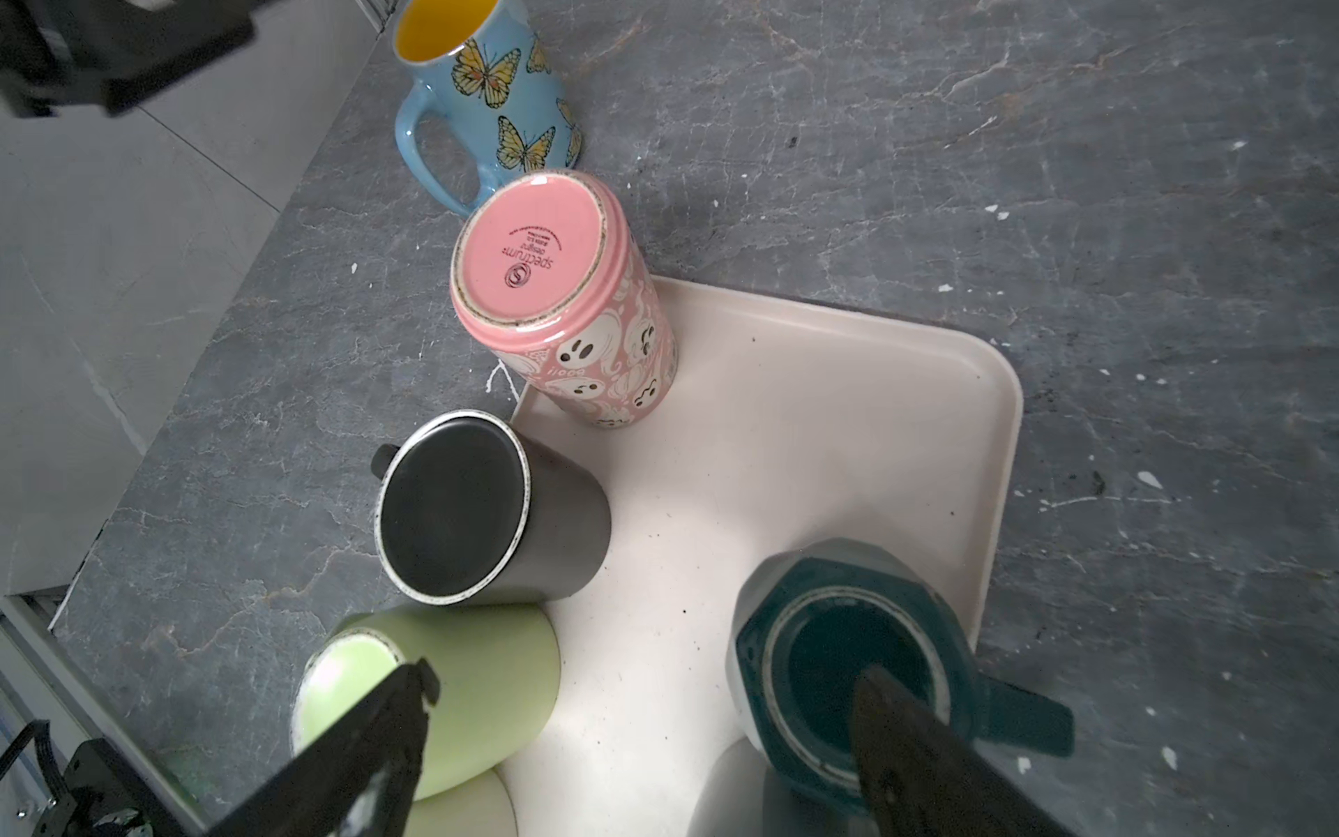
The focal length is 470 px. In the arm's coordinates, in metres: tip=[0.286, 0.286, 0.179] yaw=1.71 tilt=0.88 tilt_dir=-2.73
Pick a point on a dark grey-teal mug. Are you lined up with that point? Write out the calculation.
Dark grey-teal mug: at (848, 653)
Going straight down, the gripper lands at: (733, 640)
Offset right in the image ~ 0.046 m
Offset up in the image ~ 0.003 m
Image right, in the arm's axes = (cos(yaw), sin(yaw)) = (cos(1.71), sin(1.71)) = (-0.139, 0.990)
Image up, in the arm's axes = (-sin(yaw), cos(yaw)) = (-0.990, -0.139)
Move = offset right * image right + offset up * image up = 0.046 * (-0.139, 0.990) + 0.003 * (-0.990, -0.139) = (-0.009, 0.045) m
New position = tip + move = (0.286, 0.286) + (-0.009, 0.045) = (0.277, 0.331) m
Distance to move = sqrt((-0.009)**2 + 0.045**2) = 0.046 m
Lined up (within 0.02 m)? 0.046 >= 0.02, so no
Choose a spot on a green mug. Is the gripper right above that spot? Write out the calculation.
Green mug: at (448, 689)
Going straight down, the gripper lands at: (733, 640)
Offset right in the image ~ -0.110 m
Offset up in the image ~ -0.014 m
Image right, in the arm's axes = (cos(yaw), sin(yaw)) = (cos(1.71), sin(1.71)) = (-0.139, 0.990)
Image up, in the arm's axes = (-sin(yaw), cos(yaw)) = (-0.990, -0.139)
Move = offset right * image right + offset up * image up = -0.110 * (-0.139, 0.990) + (-0.014) * (-0.990, -0.139) = (0.029, -0.107) m
New position = tip + move = (0.286, 0.286) + (0.029, -0.107) = (0.315, 0.179) m
Distance to move = sqrt(0.029**2 + (-0.107)**2) = 0.111 m
Lined up (within 0.02 m)? 0.111 >= 0.02, so no
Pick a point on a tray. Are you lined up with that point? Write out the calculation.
Tray: at (797, 434)
Going straight down, the gripper lands at: (733, 640)
Offset right in the image ~ 0.044 m
Offset up in the image ~ 0.100 m
Image right, in the arm's axes = (cos(yaw), sin(yaw)) = (cos(1.71), sin(1.71)) = (-0.139, 0.990)
Image up, in the arm's axes = (-sin(yaw), cos(yaw)) = (-0.990, -0.139)
Move = offset right * image right + offset up * image up = 0.044 * (-0.139, 0.990) + 0.100 * (-0.990, -0.139) = (-0.105, 0.030) m
New position = tip + move = (0.286, 0.286) + (-0.105, 0.030) = (0.181, 0.316) m
Distance to move = sqrt((-0.105)**2 + 0.030**2) = 0.109 m
Lined up (within 0.02 m)? 0.109 >= 0.02, so no
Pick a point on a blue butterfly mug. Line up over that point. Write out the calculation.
Blue butterfly mug: at (485, 95)
Going straight down, the gripper lands at: (733, 640)
Offset right in the image ~ -0.123 m
Offset up in the image ~ 0.307 m
Image right, in the arm's axes = (cos(yaw), sin(yaw)) = (cos(1.71), sin(1.71)) = (-0.139, 0.990)
Image up, in the arm's axes = (-sin(yaw), cos(yaw)) = (-0.990, -0.139)
Move = offset right * image right + offset up * image up = -0.123 * (-0.139, 0.990) + 0.307 * (-0.990, -0.139) = (-0.287, -0.164) m
New position = tip + move = (0.286, 0.286) + (-0.287, -0.164) = (-0.001, 0.122) m
Distance to move = sqrt((-0.287)**2 + (-0.164)**2) = 0.331 m
Lined up to begin with (within 0.02 m)? 0.331 >= 0.02, so no
